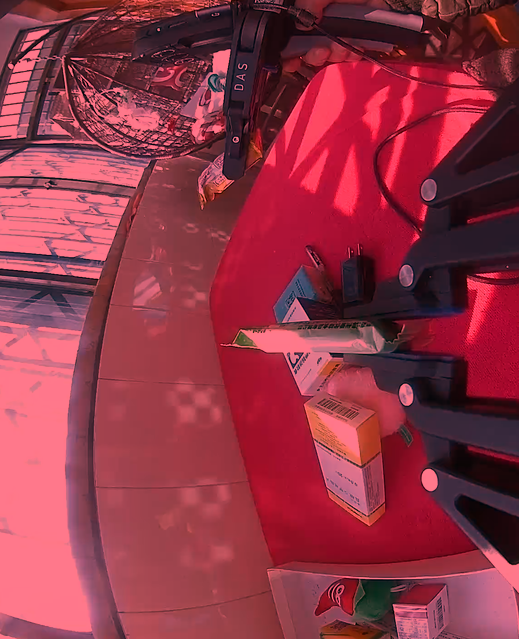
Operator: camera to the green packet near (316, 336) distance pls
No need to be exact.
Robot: Estimated at 10 cm.
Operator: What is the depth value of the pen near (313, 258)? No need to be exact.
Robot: Looks like 32 cm.
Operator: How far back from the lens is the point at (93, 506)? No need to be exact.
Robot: 30 cm from the camera.
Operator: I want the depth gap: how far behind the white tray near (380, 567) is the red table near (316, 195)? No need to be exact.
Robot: Approximately 18 cm.
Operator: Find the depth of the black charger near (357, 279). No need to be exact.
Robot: I'd say 24 cm.
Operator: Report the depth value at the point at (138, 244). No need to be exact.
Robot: Roughly 78 cm.
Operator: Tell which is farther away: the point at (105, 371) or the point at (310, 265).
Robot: Looks like the point at (105, 371).
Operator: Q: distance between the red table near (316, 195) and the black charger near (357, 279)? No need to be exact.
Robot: approx 16 cm
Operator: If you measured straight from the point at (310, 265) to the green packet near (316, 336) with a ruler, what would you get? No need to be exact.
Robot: It comes to 25 cm.
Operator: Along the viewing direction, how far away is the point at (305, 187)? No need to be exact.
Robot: Looks like 36 cm.
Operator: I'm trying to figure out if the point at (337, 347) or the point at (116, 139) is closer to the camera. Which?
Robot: The point at (337, 347) is nearer.
